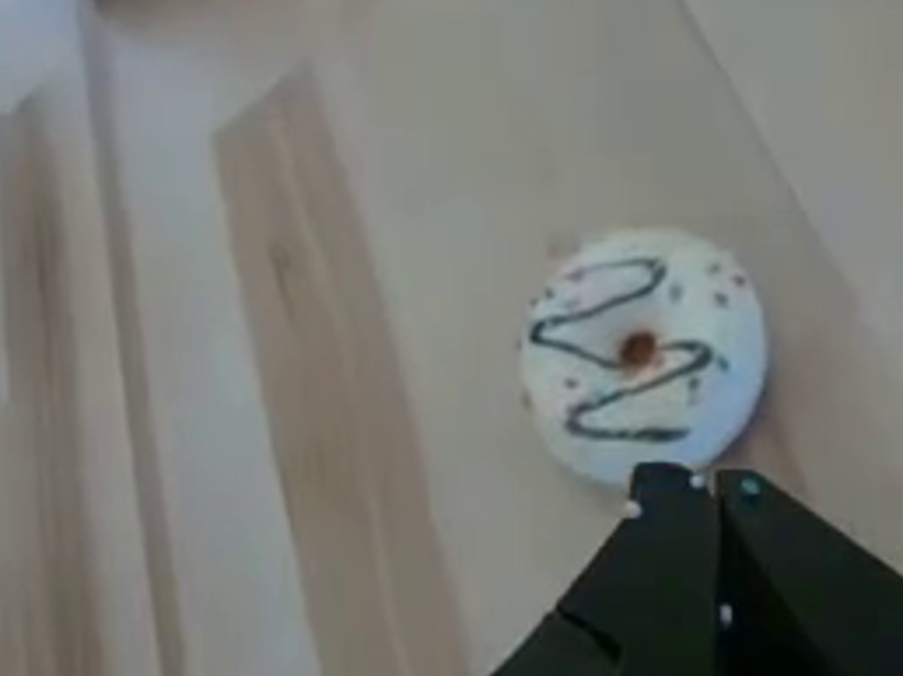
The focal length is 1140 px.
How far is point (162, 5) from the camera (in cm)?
35.9
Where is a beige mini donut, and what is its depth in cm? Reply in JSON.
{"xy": [642, 341], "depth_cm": 20.9}
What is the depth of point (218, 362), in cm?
28.8
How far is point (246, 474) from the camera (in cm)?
26.9
